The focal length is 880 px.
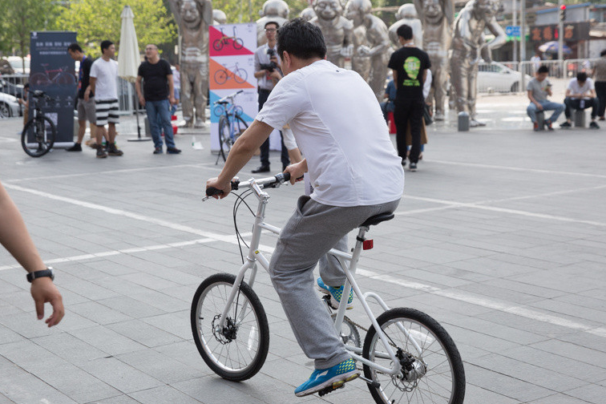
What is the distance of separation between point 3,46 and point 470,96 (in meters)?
26.9

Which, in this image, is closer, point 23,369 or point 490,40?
point 23,369

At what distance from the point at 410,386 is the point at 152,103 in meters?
12.0

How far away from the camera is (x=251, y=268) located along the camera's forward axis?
13.7 ft

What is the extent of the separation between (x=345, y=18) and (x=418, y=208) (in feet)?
42.4

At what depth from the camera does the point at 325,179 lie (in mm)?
3526

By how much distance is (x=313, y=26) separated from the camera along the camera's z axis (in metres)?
3.82

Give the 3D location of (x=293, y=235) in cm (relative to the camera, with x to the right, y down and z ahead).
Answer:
(-4, 14, 363)

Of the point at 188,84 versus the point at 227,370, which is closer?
the point at 227,370

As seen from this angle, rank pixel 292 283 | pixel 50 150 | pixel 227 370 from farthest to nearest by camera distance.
pixel 50 150 > pixel 227 370 > pixel 292 283

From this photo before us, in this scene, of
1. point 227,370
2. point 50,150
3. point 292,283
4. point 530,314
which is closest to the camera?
point 292,283

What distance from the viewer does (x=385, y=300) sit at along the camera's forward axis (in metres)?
5.61

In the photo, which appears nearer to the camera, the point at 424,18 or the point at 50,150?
the point at 50,150

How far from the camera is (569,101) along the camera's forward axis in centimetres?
1934

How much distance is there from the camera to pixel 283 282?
3673mm

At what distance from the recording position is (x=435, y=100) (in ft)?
71.0

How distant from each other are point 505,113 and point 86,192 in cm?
1697

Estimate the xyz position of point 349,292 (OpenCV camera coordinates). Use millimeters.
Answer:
(202, 392, 3796)

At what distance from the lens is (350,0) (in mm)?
21505

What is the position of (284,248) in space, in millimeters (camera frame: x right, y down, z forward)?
(-74, 191, 3656)

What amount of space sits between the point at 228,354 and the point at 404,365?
3.62 feet

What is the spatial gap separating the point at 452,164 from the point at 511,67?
109 feet

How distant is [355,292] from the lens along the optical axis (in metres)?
3.67
